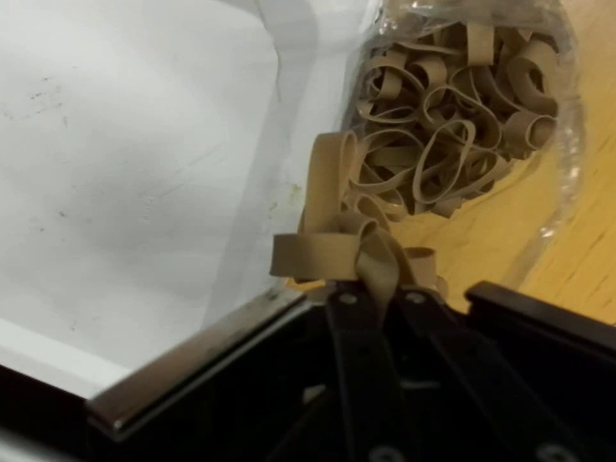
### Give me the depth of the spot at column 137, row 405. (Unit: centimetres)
8.5 centimetres.

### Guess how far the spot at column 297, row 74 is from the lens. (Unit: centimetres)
27.1 centimetres.

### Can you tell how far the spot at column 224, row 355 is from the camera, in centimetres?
10.2 centimetres.

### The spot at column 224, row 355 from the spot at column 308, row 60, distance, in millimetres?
207 millimetres.

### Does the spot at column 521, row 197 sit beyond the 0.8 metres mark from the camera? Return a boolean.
False

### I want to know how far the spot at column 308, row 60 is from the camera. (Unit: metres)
0.268 metres.

